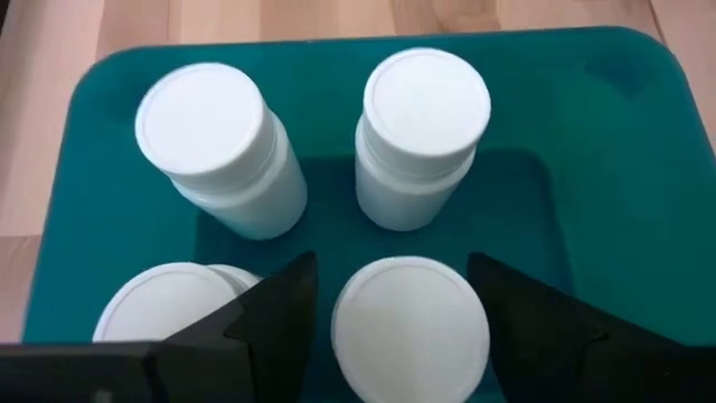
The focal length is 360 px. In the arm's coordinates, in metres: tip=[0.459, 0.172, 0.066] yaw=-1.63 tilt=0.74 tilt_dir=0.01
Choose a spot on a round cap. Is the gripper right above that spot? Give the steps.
Round cap: pixel (408, 326)
Where the gripper would land: (394, 268)
Gap right in the picture: about 0.002 m
Gap up in the picture: about -0.019 m
Picture right, in the arm's axes = (cos(yaw), sin(yaw)) = (cos(-1.63), sin(-1.63)) = (-0.059, -0.998)
Picture up, in the arm's axes = (-sin(yaw), cos(yaw)) = (0.998, -0.059)
Move = gap right * picture right + gap up * picture up = 0.002 * (-0.059, -0.998) + (-0.019) * (0.998, -0.059) = (-0.019, -0.001) m
Goal = tip + move = (0.459, 0.172) + (-0.019, -0.001) = (0.440, 0.171) m
Length of the move = sqrt((-0.019)^2 + (-0.001)^2) = 0.019 m
Lined up (within 0.02 m)? 0.019 < 0.02, so yes
